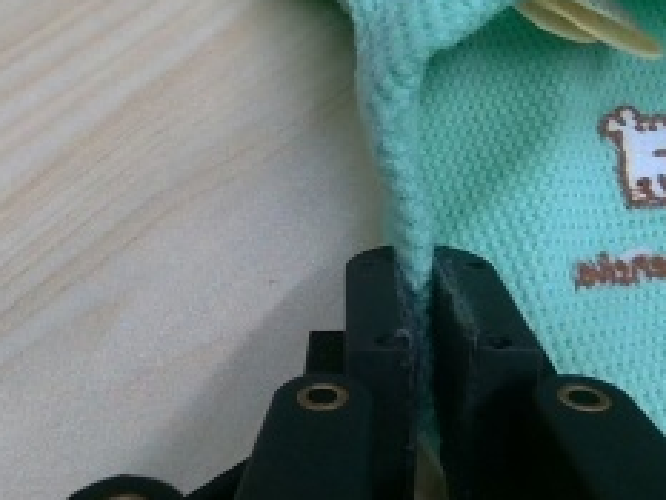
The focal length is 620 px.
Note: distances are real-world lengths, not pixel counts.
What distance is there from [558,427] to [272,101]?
94 millimetres

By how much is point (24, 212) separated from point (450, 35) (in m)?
0.09

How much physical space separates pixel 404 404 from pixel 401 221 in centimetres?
2.9

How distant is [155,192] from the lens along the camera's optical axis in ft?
0.41

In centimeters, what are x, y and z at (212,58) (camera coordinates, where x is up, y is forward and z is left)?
(4.2, 13.8, 2.6)

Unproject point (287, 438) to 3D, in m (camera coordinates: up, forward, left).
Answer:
(-0.019, 0.063, 0.005)

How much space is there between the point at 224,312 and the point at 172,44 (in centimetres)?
6.3

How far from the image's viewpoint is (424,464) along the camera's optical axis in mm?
90

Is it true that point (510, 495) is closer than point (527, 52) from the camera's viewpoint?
Yes

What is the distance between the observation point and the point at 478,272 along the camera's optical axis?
0.09 meters

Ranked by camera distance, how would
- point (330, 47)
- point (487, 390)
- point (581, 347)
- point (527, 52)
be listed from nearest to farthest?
point (487, 390), point (581, 347), point (527, 52), point (330, 47)

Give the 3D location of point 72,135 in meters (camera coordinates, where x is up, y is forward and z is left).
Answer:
(0.023, 0.129, 0.053)

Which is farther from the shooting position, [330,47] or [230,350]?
[330,47]

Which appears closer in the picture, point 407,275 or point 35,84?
point 407,275

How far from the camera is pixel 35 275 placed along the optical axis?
0.387 feet

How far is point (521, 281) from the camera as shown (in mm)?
98

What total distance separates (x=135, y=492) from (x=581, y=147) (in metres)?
0.09

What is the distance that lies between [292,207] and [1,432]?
2.56 inches

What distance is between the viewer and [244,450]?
0.11 metres

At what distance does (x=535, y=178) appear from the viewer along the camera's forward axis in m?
0.10

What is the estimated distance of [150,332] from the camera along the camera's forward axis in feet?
0.37

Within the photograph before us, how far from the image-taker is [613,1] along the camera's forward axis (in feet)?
0.38

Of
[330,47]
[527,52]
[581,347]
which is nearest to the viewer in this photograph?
[581,347]
